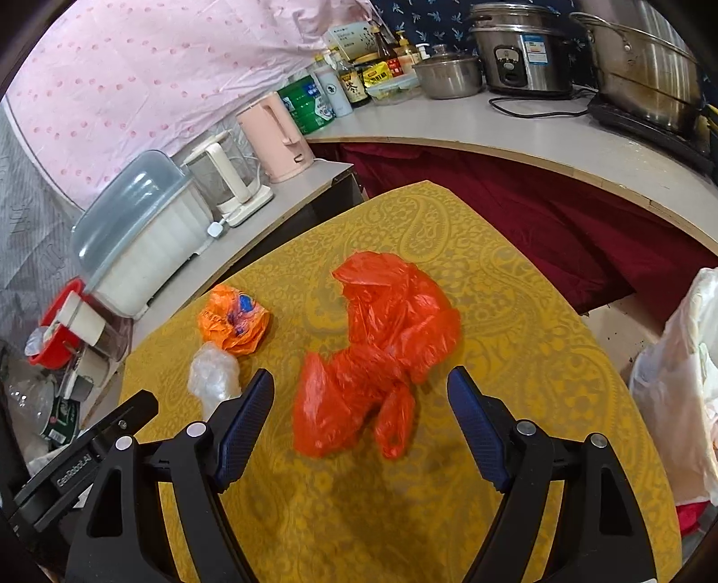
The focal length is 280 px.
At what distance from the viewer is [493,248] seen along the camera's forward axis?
0.849ft

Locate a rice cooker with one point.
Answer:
(521,54)

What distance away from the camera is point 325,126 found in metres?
0.733

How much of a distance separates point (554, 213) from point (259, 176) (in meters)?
0.718

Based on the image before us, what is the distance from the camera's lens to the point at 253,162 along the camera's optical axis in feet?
2.235

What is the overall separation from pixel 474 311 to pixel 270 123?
0.659m

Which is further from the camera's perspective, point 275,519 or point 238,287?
point 238,287

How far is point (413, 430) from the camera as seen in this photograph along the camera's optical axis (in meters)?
0.184

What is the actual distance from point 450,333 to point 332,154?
71.1 cm

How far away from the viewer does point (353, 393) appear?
0.584 ft

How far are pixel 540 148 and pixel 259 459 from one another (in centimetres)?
51.0

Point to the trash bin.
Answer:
(678, 386)

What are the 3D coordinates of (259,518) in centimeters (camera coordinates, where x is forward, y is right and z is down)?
(17.2, -8.7, 18.5)

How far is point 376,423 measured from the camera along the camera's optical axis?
6.64 inches

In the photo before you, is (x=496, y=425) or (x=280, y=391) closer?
(x=496, y=425)

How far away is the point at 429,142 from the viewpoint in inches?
16.72

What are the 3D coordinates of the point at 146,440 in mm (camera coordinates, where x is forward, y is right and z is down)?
(273, -310, 201)

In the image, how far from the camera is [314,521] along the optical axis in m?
0.160

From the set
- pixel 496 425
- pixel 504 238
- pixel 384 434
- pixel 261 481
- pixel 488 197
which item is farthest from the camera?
pixel 488 197
